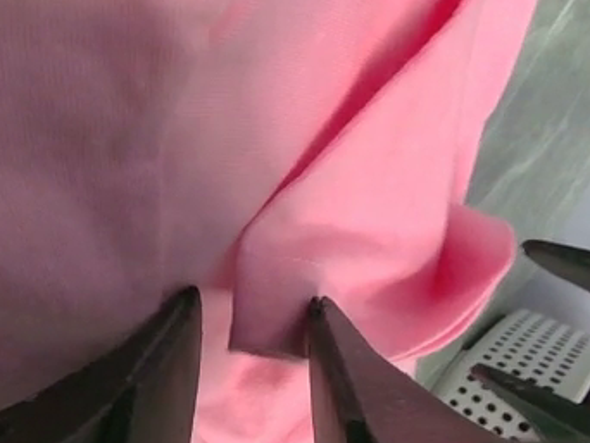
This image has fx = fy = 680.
Input: Give me the range from the camera to the point at (x=537, y=159). Report lengths in mm.
Output: By my estimate, the point at (x=537, y=159) is 377 millimeters from the camera.
Input: Tell me the distance from the viewpoint to the point at (x=256, y=388). Report lengths in mm.
Output: From the lens, the point at (x=256, y=388) is about 185 millimeters away.
Input: distance camera the point at (x=240, y=333)
Report lengths in mm.
Output: The point at (x=240, y=333) is at a depth of 151 millimeters.
Input: Estimate how far from the lens the point at (x=483, y=257) is. Report lengths in mm.
Output: The point at (x=483, y=257) is at a depth of 189 millimeters.
Input: Please report the distance between the lens and the point at (x=340, y=109). Report lengths in mm.
Output: The point at (x=340, y=109) is at a depth of 139 millimeters.
Input: From where the camera sits, does the point at (x=364, y=312) lie nearer than the point at (x=407, y=412)? True or false?
Output: False.
Input: Measure the point at (x=483, y=257) to the point at (x=240, y=333), straight line. Report lengths in mm.
Output: The direct distance between the point at (x=483, y=257) and the point at (x=240, y=333) works out to 77 millimeters.
Input: Report the point-to-point distance between the point at (x=407, y=412) and the point at (x=364, y=312). Report lengths in mm.
Output: A string stretched from the point at (x=407, y=412) to the point at (x=364, y=312) would measure 90 millimeters.
